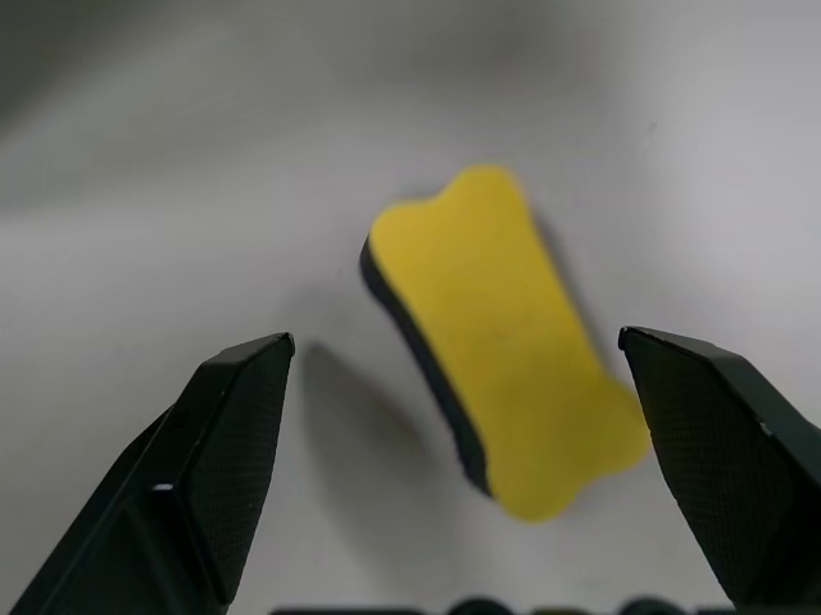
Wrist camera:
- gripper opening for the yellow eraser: 3 cm.
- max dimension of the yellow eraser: 7 cm.
